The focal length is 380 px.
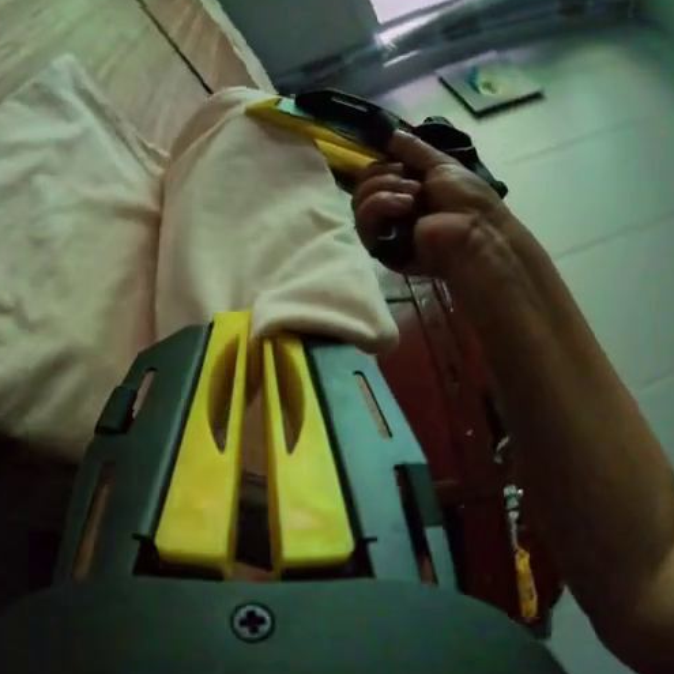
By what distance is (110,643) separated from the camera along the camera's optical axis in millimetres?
38

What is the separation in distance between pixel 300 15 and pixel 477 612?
3287 millimetres

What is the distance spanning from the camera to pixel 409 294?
5.307 ft

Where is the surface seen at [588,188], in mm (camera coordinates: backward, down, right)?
(-2054, -875, 1598)

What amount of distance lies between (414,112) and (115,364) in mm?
3071

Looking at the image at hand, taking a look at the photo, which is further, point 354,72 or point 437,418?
point 354,72

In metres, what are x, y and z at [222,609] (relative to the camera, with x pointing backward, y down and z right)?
(-0.047, 0.040, -0.015)

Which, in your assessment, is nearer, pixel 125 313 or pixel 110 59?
pixel 125 313

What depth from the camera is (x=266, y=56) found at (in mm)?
2468

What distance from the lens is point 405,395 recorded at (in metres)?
1.432

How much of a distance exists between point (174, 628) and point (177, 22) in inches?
52.22

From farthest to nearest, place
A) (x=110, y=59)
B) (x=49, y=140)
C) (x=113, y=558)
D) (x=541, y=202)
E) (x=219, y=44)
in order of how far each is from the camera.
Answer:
(x=541, y=202), (x=219, y=44), (x=110, y=59), (x=49, y=140), (x=113, y=558)

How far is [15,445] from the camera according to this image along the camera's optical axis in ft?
0.742

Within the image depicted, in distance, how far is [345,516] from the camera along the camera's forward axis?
7.1cm

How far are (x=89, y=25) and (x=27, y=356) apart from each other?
2.022 ft

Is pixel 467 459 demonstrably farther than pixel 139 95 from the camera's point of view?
Yes

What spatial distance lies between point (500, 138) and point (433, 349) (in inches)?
71.90

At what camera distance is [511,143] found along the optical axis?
2333mm

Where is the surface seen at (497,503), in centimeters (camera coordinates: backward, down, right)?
(-120.1, 54.9, 56.1)

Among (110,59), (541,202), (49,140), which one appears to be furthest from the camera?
(541,202)

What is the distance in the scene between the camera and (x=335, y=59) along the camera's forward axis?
2621mm

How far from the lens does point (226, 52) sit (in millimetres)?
1270

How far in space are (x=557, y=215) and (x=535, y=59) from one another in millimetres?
1725
